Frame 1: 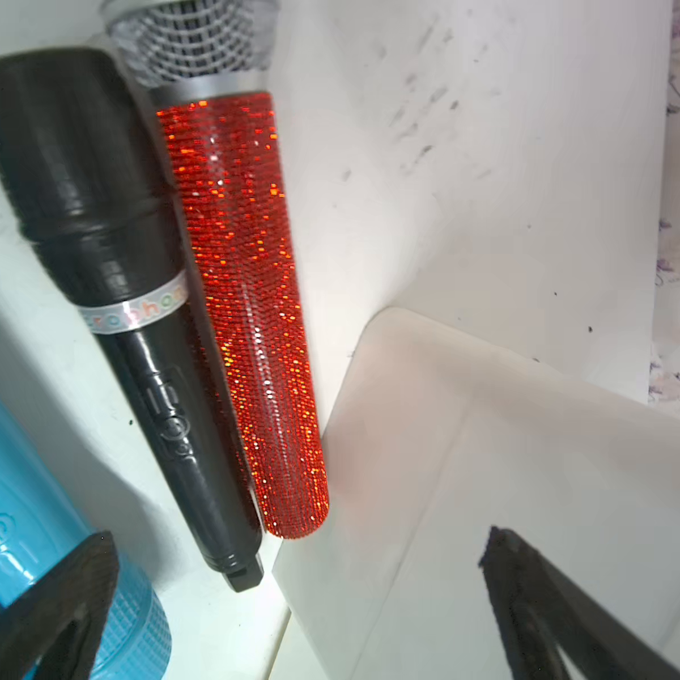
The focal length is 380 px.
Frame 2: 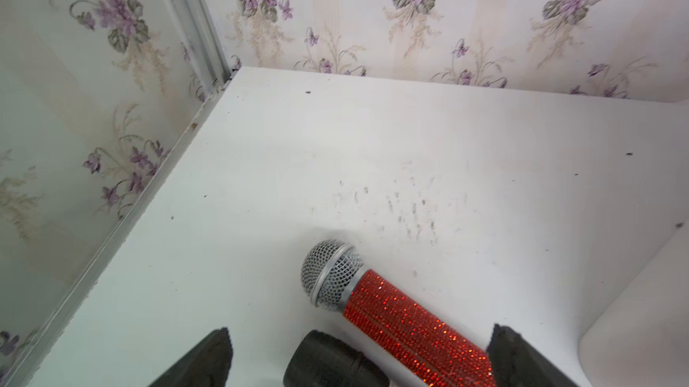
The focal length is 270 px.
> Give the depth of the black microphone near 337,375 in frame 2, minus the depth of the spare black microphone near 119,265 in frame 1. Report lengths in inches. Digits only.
2.0
